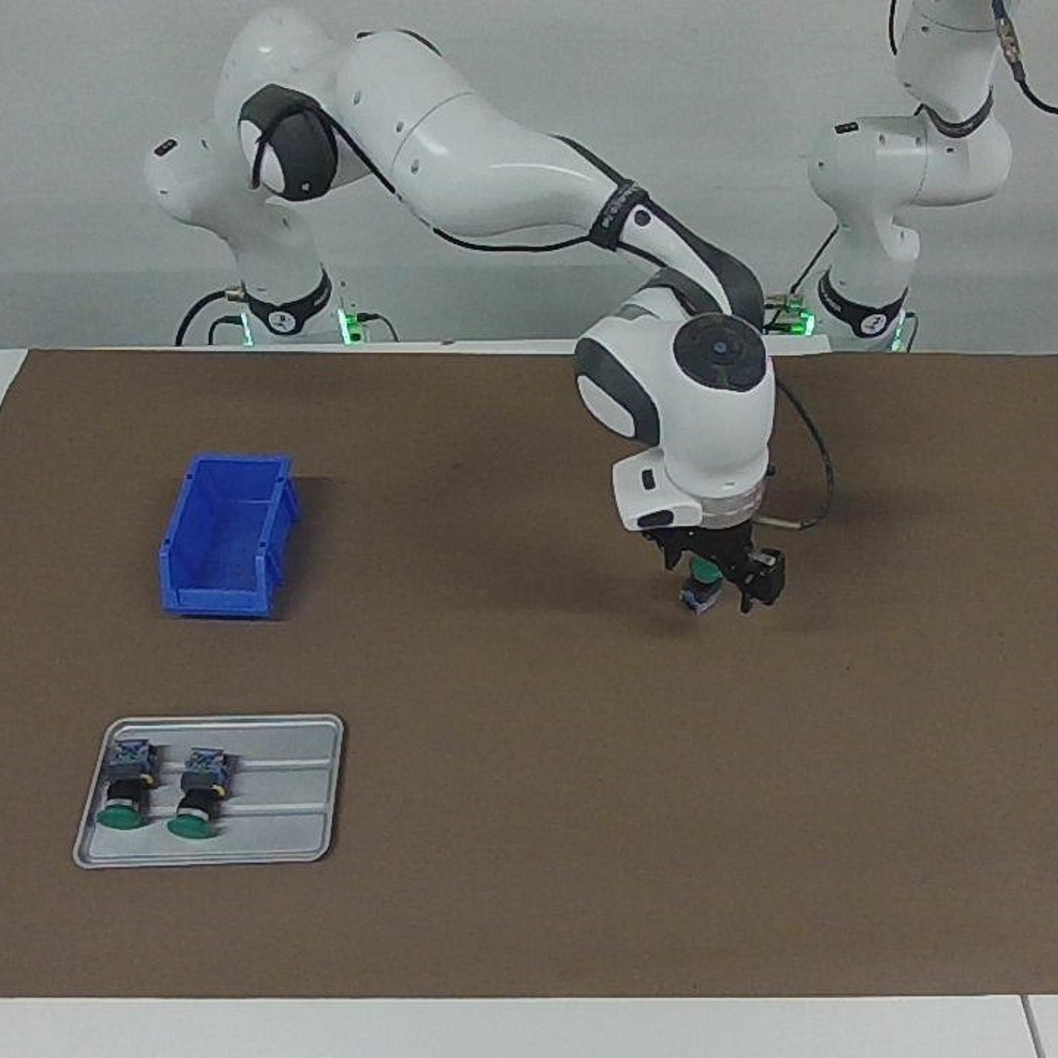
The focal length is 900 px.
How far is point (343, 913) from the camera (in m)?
0.821
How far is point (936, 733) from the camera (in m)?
0.925
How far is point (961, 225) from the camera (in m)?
1.851
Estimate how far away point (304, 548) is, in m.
1.048
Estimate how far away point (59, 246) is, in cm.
180.2
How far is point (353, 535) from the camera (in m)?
1.059
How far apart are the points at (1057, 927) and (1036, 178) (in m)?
1.487
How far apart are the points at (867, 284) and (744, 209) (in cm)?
62.7
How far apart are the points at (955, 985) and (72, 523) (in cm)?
104.0
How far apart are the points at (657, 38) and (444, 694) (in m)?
1.184
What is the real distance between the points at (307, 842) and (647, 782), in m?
0.329
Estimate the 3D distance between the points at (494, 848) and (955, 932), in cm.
42.5
